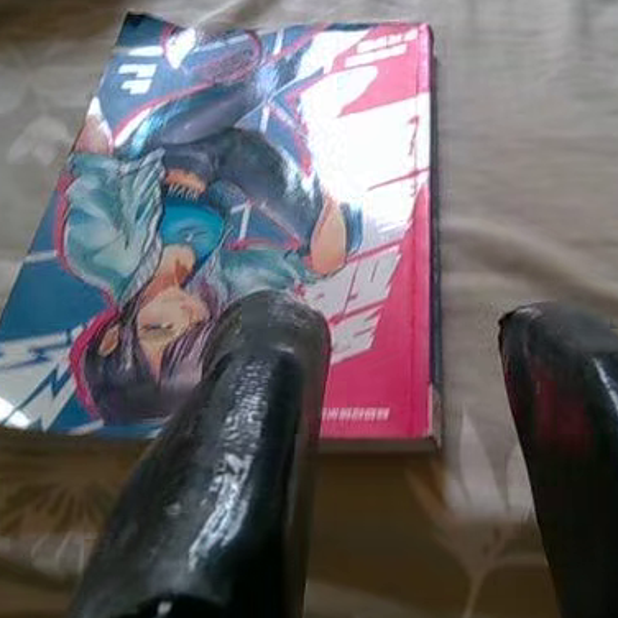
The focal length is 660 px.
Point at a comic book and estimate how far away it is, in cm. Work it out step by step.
Position in the image: (244, 161)
Endpoints: (39, 226), (433, 234)
Size in pixels = sqrt((433 - 39)^2 + (234 - 226)^2) = 394 px
Actual size ≈ 15.3 cm
Distance = focal length * actual size / size in pixels = 660 * 15.3 / 394 = 25.6 cm
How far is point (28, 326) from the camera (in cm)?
23.2
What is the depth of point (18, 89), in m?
0.31
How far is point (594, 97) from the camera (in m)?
0.30
